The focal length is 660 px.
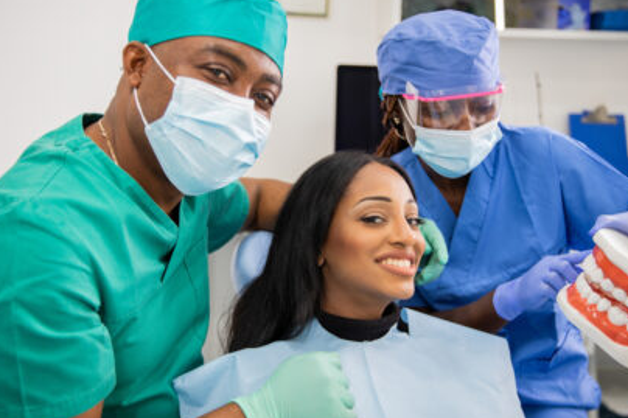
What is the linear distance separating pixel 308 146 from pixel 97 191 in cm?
217

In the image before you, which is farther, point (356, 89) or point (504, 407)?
point (356, 89)

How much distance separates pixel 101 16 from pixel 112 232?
1918 mm

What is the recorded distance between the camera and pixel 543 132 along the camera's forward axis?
4.94ft

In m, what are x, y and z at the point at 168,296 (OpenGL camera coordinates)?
(-0.26, -0.16, -1.19)

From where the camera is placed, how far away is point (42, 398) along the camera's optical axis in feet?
2.81

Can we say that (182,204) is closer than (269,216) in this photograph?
Yes

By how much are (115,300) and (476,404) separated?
0.67m

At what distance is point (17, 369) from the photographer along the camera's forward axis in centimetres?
85

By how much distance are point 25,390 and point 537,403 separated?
102cm

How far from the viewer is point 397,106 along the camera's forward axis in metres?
1.59

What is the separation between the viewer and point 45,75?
2689mm

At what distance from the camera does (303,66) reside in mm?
3158

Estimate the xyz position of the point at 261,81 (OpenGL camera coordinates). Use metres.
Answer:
(-0.09, 0.23, -1.18)

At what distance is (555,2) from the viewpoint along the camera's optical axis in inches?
123

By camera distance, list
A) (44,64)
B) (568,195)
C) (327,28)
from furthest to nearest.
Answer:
(327,28), (44,64), (568,195)

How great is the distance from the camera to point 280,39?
48.3 inches

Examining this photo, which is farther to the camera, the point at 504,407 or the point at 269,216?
the point at 269,216

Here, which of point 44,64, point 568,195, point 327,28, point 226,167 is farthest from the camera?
point 327,28

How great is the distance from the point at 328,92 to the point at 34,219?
7.86 ft

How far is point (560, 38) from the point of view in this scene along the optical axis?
3.16 m

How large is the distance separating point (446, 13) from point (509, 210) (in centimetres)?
47

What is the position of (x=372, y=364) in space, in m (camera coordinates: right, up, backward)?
(0.11, -0.29, -1.25)
